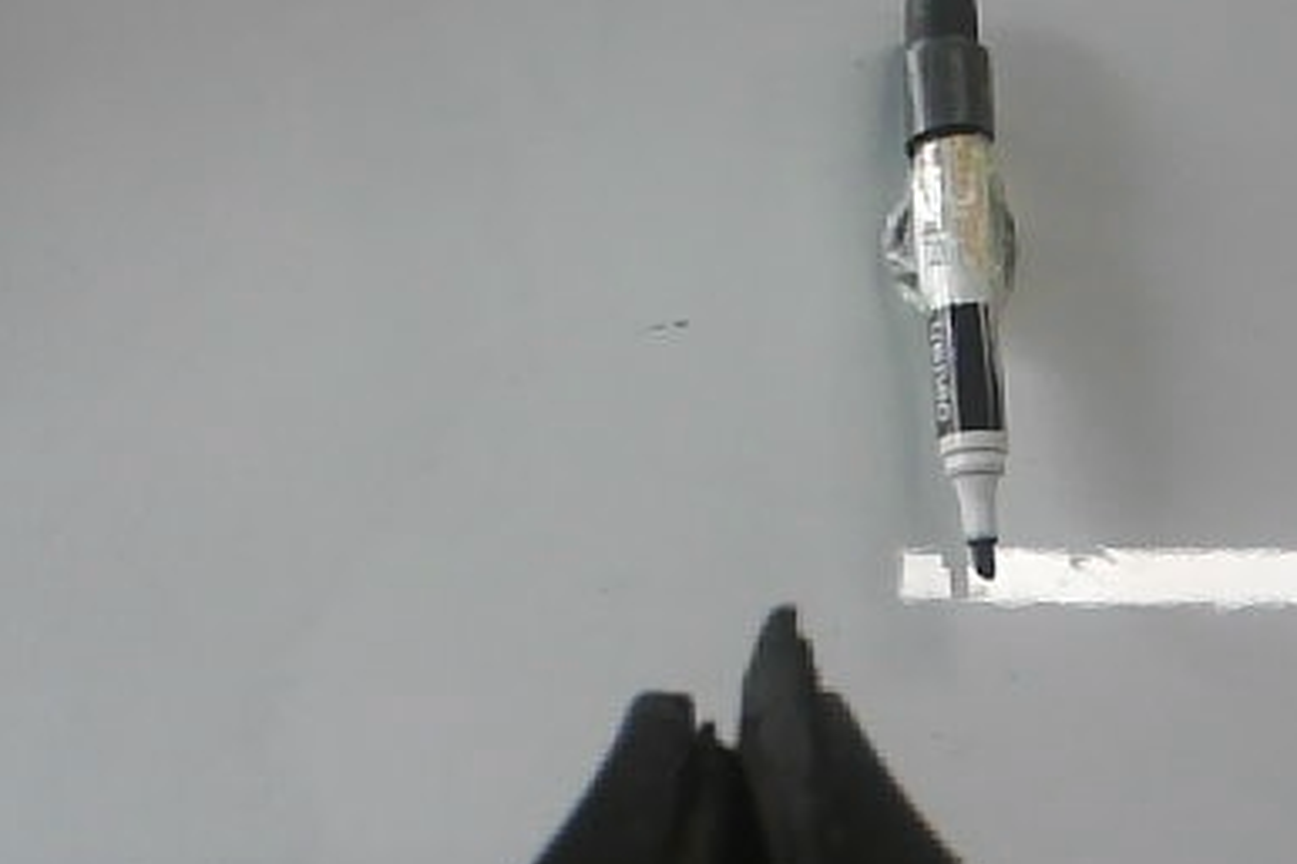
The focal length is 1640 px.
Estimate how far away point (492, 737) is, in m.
0.36
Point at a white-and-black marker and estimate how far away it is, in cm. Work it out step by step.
Pixel: (949, 237)
Opposite edges: (895, 273), (1009, 273)
Size in pixels = 1009 − 895 = 114 px
True size ≈ 2.6 cm
Distance from the camera = focal length × true size / size in pixels = 1640 × 2.6 / 114 = 37.4 cm
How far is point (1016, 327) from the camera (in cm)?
37.6
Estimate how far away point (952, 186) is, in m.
0.35
